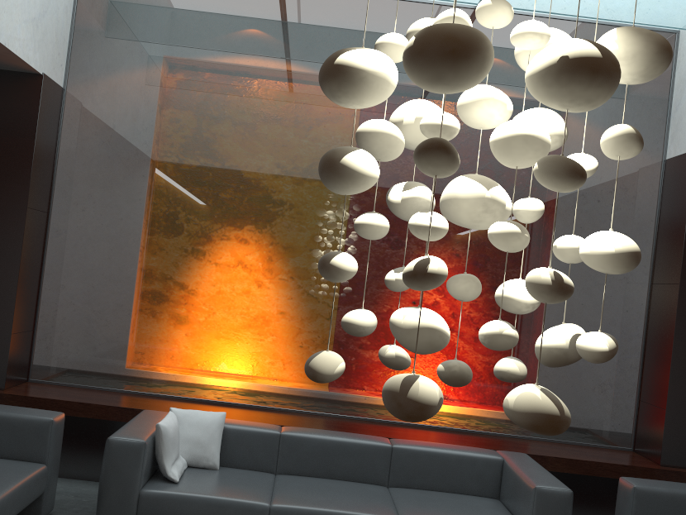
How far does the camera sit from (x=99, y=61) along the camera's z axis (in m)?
5.98

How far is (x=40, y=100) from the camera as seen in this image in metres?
5.48

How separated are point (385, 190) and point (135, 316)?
7.53 feet

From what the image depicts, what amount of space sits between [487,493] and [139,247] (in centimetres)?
328

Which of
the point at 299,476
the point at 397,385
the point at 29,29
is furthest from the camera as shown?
the point at 29,29

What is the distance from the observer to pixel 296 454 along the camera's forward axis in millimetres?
4871

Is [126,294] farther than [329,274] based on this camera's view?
Yes

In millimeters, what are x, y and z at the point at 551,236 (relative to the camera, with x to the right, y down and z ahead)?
(1718, -176, 6109)

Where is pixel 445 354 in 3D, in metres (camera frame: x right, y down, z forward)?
(0.84, 0.79, 6.04)

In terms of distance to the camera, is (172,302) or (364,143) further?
(172,302)

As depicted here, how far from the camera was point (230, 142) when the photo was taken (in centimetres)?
601

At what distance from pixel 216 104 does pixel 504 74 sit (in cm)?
239

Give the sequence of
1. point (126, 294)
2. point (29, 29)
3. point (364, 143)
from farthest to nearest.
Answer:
1. point (126, 294)
2. point (29, 29)
3. point (364, 143)

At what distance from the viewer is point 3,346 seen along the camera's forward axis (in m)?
5.41

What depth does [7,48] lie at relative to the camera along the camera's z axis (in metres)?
4.87

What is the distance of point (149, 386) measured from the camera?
5917 mm

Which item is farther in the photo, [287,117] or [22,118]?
[287,117]

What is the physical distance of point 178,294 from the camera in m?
5.95

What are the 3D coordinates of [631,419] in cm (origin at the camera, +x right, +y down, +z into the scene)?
(237, 133, 609)

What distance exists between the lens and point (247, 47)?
6.04 m

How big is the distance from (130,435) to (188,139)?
267 cm

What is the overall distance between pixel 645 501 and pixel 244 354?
310cm

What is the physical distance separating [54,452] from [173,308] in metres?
1.71
